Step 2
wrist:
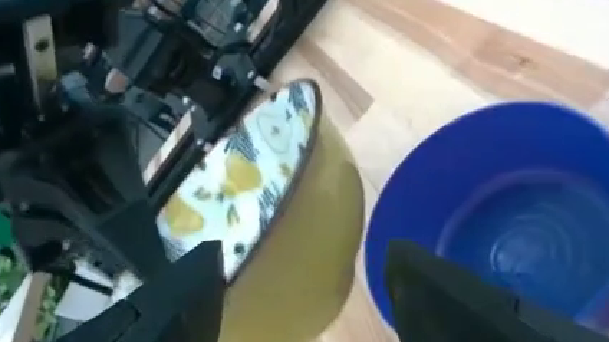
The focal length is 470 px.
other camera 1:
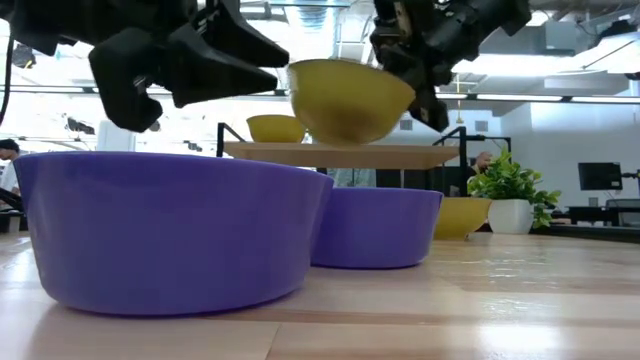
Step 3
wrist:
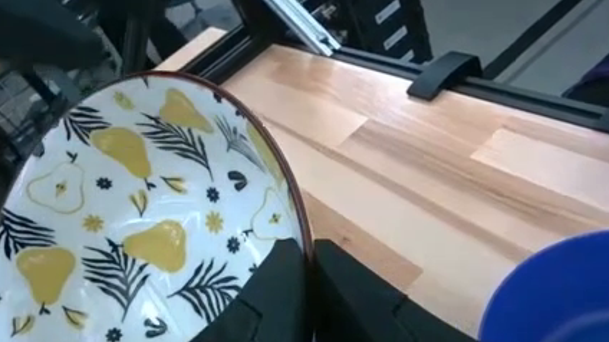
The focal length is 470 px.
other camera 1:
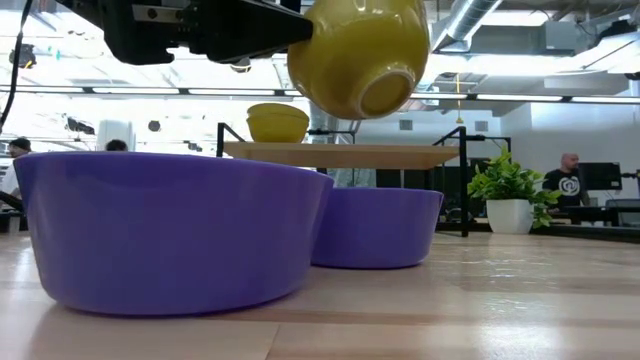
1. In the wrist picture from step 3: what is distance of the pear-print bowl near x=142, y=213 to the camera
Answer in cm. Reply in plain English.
That's 15.8 centimeters.
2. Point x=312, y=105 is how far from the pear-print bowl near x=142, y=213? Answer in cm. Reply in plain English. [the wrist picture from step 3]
Just about 32.2 centimeters.
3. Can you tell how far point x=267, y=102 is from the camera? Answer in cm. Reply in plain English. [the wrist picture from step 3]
Point x=267, y=102 sits about 50.1 centimeters away.
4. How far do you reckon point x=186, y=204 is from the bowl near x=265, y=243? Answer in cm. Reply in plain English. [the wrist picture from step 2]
11.6 centimeters or so.
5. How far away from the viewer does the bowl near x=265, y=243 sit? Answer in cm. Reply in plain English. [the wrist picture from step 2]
Roughly 14.0 centimeters from the viewpoint.
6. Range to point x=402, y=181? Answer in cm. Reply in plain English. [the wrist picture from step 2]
Depth: 26.1 centimeters.
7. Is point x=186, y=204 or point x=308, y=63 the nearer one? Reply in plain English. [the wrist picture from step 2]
Pretty sure it's point x=186, y=204.
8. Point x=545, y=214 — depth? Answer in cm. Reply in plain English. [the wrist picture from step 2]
Maybe 23.9 centimeters.
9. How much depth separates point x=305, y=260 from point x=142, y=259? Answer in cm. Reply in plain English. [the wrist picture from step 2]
5.9 centimeters, approximately.
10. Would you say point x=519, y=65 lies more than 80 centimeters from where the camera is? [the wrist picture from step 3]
Yes.
